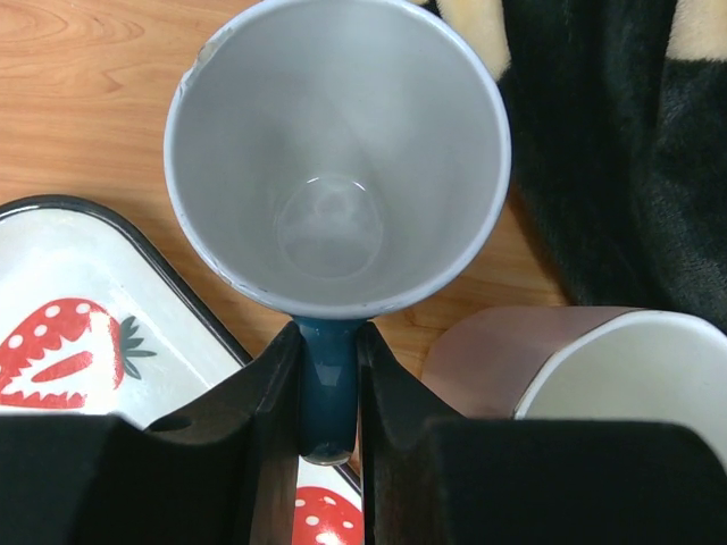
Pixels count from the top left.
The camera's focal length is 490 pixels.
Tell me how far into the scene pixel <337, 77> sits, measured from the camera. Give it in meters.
0.133 meters

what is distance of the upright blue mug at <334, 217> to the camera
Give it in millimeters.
160 millimeters

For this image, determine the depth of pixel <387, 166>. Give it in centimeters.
15.1 centimeters

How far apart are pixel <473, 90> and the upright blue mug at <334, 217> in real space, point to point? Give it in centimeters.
6.2 centimeters

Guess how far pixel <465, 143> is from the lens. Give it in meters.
0.123 meters

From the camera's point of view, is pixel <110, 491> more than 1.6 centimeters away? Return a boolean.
true

